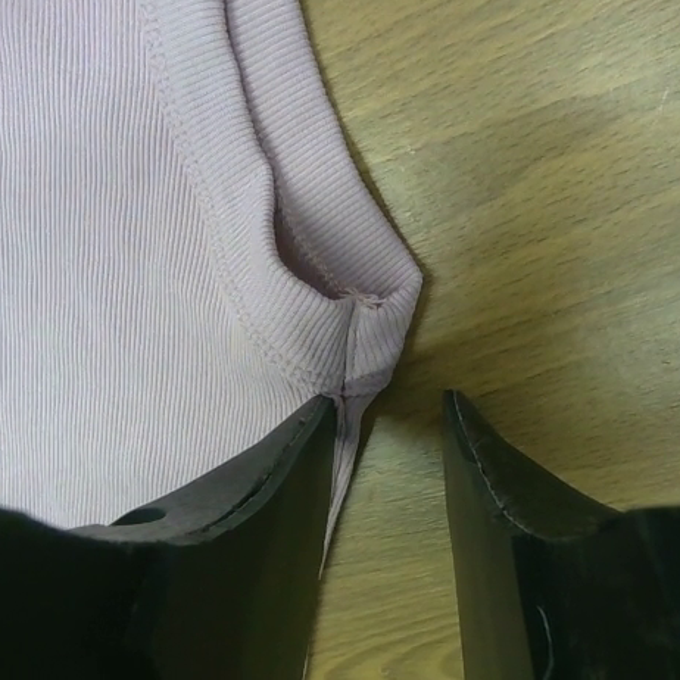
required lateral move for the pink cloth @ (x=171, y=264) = Left
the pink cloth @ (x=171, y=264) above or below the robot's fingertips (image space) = Above
